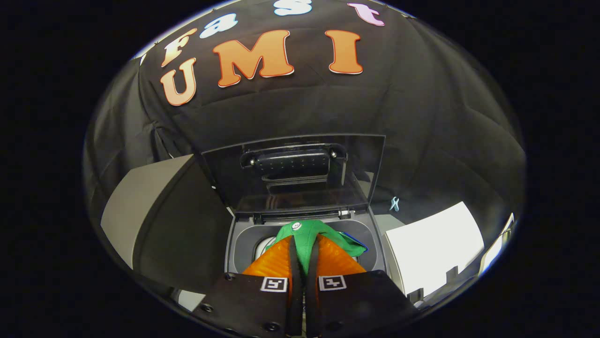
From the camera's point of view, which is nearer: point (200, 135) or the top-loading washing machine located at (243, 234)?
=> The top-loading washing machine located at (243, 234), by the look of it.
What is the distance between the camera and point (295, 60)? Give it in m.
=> Close to 0.498 meters.
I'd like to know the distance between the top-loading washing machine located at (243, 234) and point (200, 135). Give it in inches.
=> Approximately 31.7 inches.
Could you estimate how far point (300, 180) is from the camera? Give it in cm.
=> The camera is 33.5 centimeters from point (300, 180).
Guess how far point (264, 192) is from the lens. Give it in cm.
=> Maybe 35.9 centimeters.
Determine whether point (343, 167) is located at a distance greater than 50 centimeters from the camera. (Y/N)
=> N.
